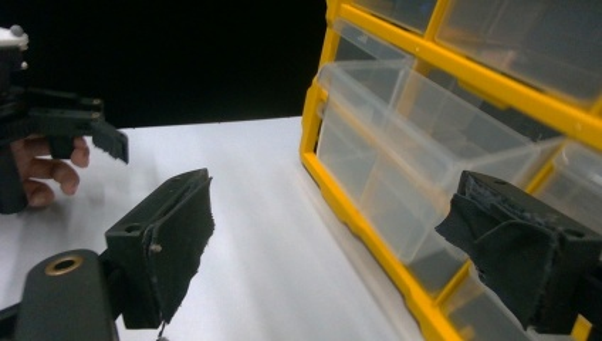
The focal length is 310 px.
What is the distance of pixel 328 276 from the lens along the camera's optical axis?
1.006 feet

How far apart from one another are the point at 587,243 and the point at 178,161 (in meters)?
0.409

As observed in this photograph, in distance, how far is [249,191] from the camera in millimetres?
385

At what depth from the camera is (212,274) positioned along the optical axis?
28.8cm

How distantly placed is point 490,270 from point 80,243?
0.337 meters

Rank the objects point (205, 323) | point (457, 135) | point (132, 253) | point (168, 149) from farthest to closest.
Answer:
point (168, 149)
point (205, 323)
point (457, 135)
point (132, 253)

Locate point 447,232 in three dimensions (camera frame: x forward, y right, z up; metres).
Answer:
(0.104, 0.050, -0.021)

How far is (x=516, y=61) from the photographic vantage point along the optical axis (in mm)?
190

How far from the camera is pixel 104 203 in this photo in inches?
13.14

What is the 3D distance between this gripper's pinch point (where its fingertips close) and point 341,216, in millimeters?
260

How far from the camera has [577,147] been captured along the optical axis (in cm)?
16.0

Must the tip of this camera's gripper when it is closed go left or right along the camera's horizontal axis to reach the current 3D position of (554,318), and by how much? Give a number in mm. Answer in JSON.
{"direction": "right", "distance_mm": 49}

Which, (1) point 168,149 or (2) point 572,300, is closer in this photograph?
(2) point 572,300

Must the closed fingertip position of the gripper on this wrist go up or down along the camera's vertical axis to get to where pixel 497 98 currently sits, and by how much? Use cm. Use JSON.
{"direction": "up", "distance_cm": 5.5}

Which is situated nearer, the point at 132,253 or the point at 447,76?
the point at 132,253

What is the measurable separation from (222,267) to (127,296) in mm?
248

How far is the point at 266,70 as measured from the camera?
66.8 cm

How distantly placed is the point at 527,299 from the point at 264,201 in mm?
318

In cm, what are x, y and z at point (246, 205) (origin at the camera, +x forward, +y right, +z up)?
(36.5, -6.3, -4.1)

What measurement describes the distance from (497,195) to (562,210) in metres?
0.134

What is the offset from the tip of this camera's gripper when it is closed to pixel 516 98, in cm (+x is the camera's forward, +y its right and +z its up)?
(7.3, 12.2, 5.2)

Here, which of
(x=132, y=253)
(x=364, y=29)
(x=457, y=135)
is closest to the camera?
(x=132, y=253)

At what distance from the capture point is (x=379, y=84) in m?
0.288

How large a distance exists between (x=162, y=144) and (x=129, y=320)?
404 millimetres

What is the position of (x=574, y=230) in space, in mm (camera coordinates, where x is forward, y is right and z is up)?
(65, 59, -13)

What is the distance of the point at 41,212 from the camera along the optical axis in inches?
12.32

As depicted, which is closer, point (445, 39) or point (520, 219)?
point (520, 219)
